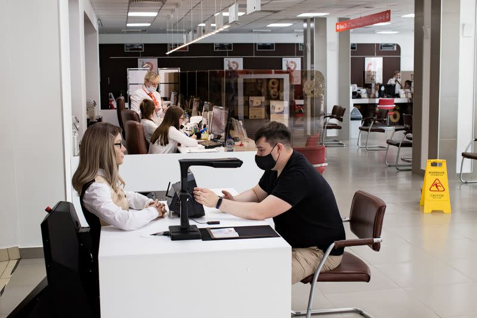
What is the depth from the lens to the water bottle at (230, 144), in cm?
618.8
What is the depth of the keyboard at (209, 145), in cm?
674.6
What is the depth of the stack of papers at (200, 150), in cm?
623.0
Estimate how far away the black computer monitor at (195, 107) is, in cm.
970.3
